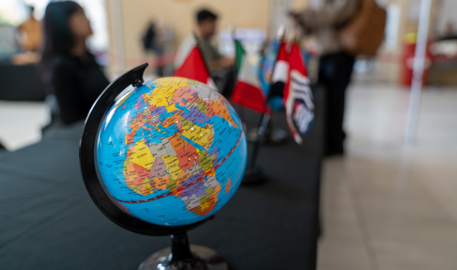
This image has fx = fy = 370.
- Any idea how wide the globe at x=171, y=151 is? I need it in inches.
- Something like 7.4 inches.
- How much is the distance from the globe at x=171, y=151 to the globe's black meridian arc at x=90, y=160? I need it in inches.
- Approximately 4.5 inches.
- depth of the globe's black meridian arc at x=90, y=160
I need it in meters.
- Somewhere near 0.472 meters.
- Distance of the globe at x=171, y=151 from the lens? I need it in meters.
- It's 0.439 meters away.
